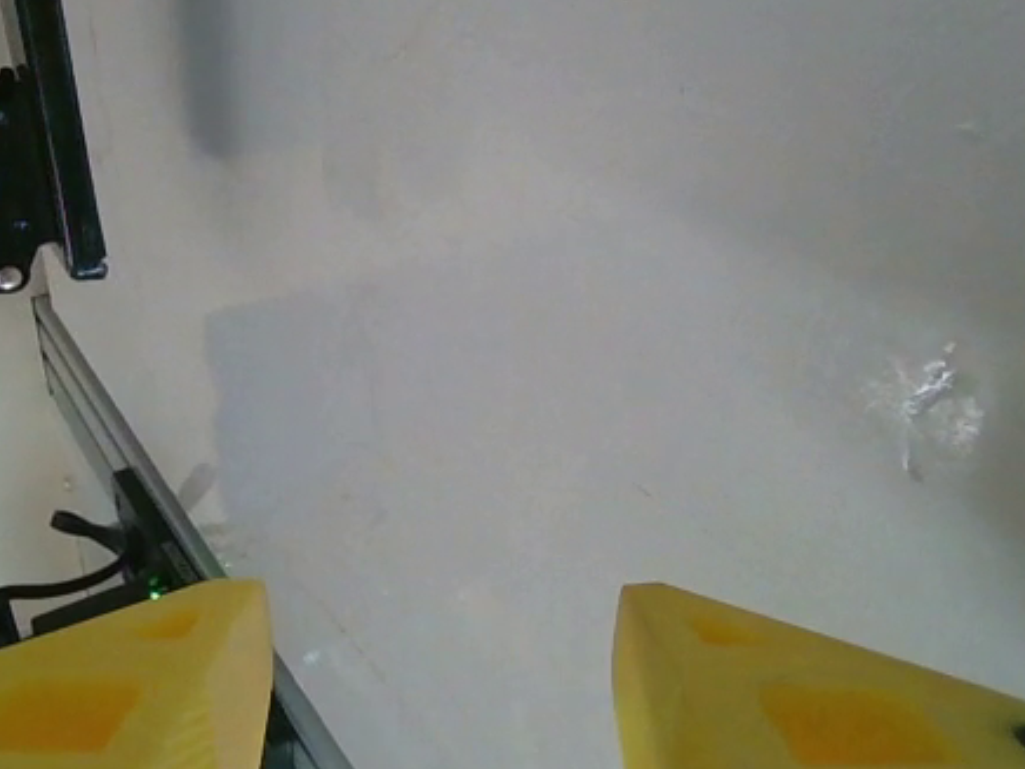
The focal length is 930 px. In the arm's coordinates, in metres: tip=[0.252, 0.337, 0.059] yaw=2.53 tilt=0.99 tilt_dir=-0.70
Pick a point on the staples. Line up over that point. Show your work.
Staples: at (922, 396)
Where the gripper would land: (756, 479)
Error right in the image ≈ 0.018 m
Error up in the image ≈ 0.021 m
Image right, in the arm's axes = (cos(yaw), sin(yaw)) = (cos(2.53), sin(2.53)) = (-0.819, 0.574)
Image up, in the arm's axes = (-sin(yaw), cos(yaw)) = (-0.574, -0.819)
Move = error right · image right + error up · image up = 0.018 · (-0.819, 0.574) + 0.021 · (-0.574, -0.819) = (-0.027, -0.007) m
Target = tip + move = (0.252, 0.337) + (-0.027, -0.007) = (0.225, 0.330) m
Length of the move = √((-0.027)² + (-0.007)²) = 0.028 m
Already lined up (within 0.02 m)? 0.028 ≥ 0.02, so no
